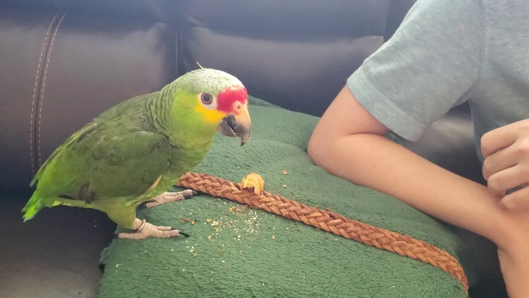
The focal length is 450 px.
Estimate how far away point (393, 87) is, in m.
0.510
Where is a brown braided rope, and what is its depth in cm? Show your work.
Position in the image: (327, 223)
Opposite edges: (181, 176), (461, 265)
Size in pixels = sqrt((461 - 181)^2 + (265 - 176)^2) = 294 px
Actual size: about 32.0 cm
Depth = focal length * actual size / size in pixels = 450 * 32.0 / 294 = 49.0 cm
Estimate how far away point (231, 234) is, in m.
0.478
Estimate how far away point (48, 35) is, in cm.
62.9
